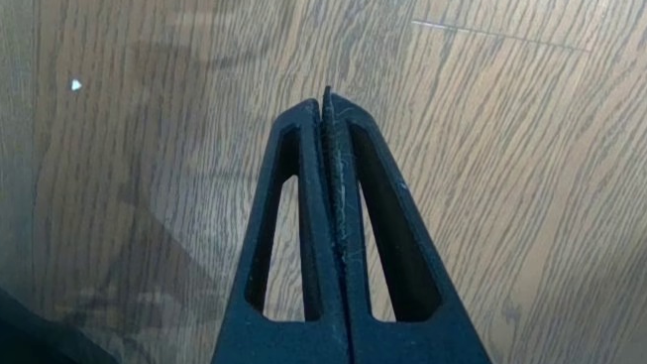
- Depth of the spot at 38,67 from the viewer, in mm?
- approx. 427 mm
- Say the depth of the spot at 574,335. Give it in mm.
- approx. 571 mm
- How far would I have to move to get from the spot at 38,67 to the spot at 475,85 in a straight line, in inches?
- approx. 12.2 in
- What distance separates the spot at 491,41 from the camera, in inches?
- approx. 17.3 in
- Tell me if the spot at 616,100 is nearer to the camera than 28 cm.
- no
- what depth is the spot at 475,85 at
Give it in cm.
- approx. 45.5 cm
